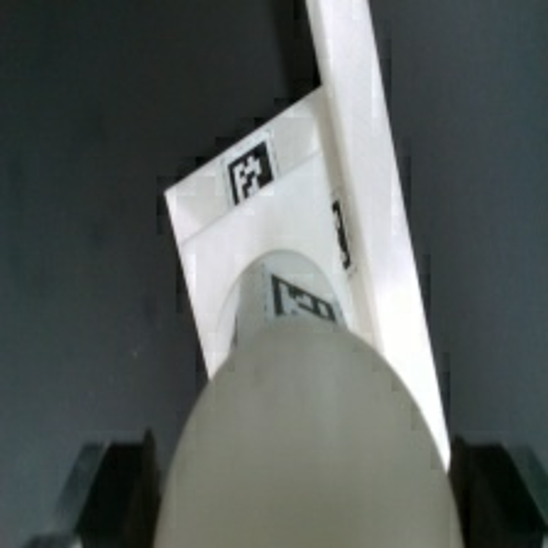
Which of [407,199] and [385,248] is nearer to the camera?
[385,248]

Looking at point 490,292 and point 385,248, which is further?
point 490,292

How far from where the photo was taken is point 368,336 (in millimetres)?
198

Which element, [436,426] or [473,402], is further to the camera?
[473,402]

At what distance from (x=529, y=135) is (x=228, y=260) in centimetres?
16.9

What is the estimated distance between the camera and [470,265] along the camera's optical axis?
0.212 metres

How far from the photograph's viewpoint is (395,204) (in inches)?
6.96

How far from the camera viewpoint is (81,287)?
0.678 ft

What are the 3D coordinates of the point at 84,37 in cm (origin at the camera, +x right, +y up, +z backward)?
(-9.8, 6.6, -19.7)

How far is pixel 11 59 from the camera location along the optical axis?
19.7cm

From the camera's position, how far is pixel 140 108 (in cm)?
20.0

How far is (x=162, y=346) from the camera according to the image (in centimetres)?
21.0

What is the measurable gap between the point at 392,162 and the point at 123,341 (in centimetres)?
14.8

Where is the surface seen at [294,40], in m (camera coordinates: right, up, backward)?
(0.009, 0.066, -0.199)

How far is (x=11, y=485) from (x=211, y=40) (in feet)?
0.581

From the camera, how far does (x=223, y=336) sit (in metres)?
0.147

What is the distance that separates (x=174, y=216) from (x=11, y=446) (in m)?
0.119
